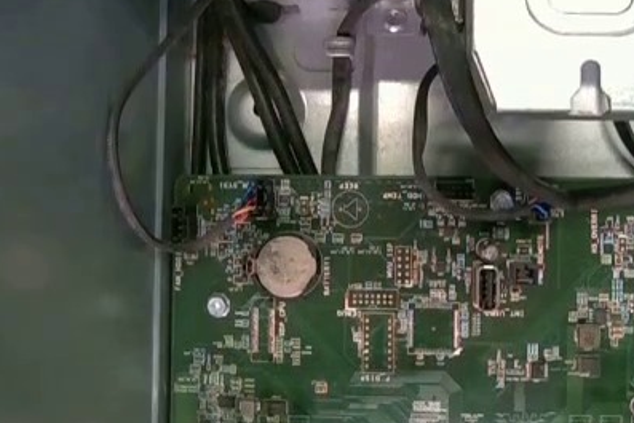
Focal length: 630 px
I need the board seen at [529, 332] at the coin battery. Do I move it left or right in the picture? -> left
Image-space vertical direction needed to move the board seen at [529, 332] onto the coin battery: up or down? -> up
Does the coin battery come in narrower than 0.9 cm? -> no
